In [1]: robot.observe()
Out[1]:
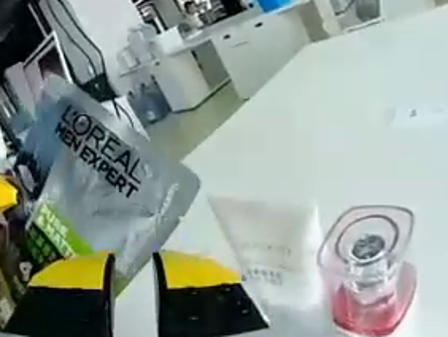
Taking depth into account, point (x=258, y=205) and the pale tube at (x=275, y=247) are 22 mm apart.
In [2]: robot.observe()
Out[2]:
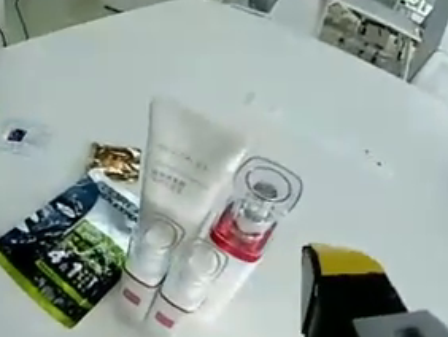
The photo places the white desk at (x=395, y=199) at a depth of 489 mm.
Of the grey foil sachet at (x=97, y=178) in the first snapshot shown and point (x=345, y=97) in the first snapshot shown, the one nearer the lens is the grey foil sachet at (x=97, y=178) in the first snapshot shown.
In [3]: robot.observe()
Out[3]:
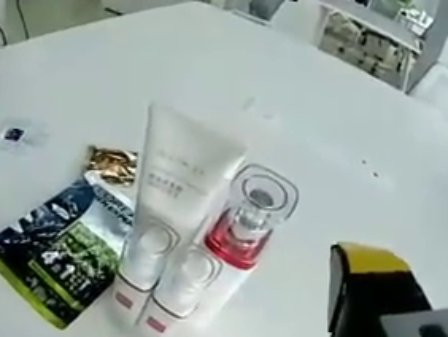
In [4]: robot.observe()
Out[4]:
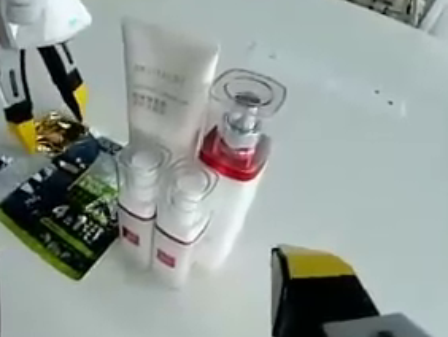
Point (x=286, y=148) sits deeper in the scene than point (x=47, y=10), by 190 mm.
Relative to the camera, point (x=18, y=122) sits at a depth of 282 mm.
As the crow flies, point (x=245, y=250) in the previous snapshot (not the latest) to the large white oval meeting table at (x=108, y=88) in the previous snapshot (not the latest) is 416 mm.
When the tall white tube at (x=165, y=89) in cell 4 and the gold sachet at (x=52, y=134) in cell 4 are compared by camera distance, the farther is the gold sachet.
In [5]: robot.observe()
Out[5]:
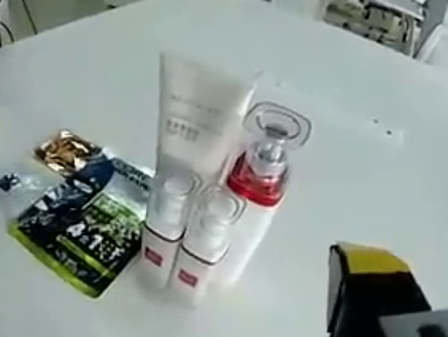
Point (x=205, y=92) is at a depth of 191 mm.
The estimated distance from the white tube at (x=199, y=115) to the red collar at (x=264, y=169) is 51 mm.
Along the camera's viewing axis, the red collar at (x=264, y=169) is 203 mm out.
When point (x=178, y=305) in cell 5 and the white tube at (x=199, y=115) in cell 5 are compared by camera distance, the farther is point (x=178, y=305) in cell 5.
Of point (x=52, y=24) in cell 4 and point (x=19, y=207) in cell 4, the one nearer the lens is point (x=52, y=24) in cell 4.
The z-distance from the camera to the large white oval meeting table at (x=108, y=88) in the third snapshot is 515 mm.
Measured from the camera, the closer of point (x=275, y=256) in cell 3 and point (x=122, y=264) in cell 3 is point (x=122, y=264) in cell 3.
